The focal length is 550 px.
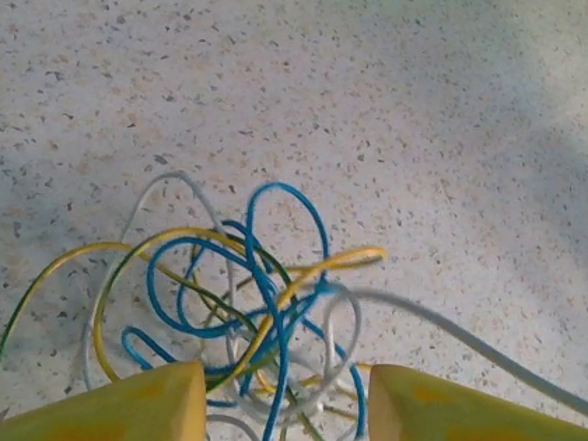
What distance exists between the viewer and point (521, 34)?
14.70 inches

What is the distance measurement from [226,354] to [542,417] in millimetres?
128

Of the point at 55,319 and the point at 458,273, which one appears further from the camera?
the point at 458,273

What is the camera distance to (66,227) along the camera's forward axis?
6.69 inches

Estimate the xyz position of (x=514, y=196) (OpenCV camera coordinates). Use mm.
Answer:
(124, -14, 309)

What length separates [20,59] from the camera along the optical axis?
0.579ft

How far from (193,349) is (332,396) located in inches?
2.24

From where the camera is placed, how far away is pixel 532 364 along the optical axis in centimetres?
27.3

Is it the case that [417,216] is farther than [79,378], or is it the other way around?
[417,216]

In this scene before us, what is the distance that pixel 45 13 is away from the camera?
0.186 m

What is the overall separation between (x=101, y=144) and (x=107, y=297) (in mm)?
52

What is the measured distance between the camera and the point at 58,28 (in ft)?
0.613

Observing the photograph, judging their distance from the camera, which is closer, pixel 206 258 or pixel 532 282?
pixel 206 258

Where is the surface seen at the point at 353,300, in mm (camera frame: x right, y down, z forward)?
(23, 31, 214)

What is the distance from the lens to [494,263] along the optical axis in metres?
0.281

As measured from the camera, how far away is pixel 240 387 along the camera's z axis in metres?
0.177

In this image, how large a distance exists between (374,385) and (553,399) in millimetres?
224
